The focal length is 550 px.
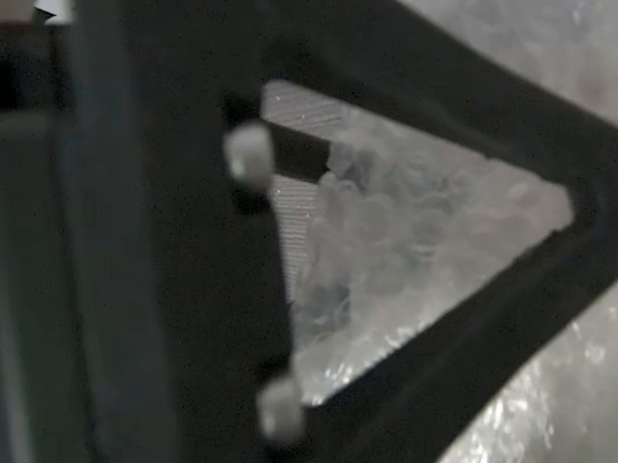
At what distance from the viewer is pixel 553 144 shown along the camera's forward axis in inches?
2.93

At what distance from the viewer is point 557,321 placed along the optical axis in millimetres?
74

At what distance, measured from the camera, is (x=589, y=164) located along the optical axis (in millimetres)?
77

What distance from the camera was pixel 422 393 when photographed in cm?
6.3

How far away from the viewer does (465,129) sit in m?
0.070
